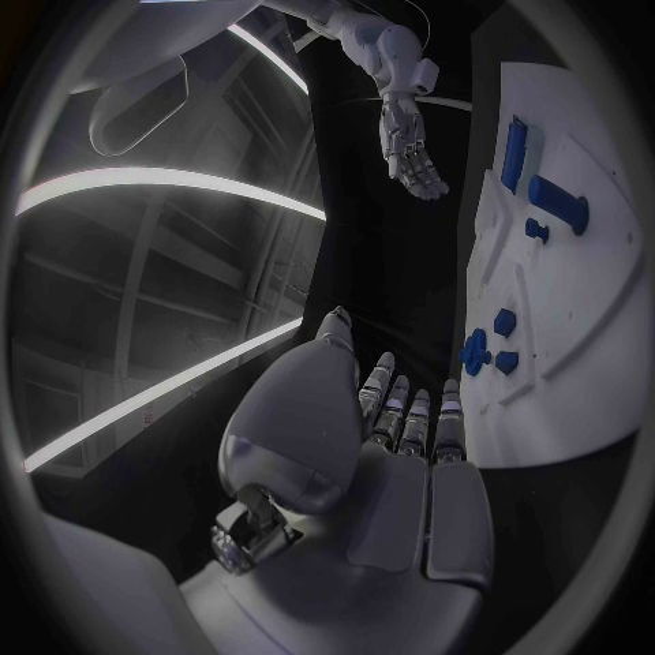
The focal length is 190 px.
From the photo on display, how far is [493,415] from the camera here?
12.9 cm
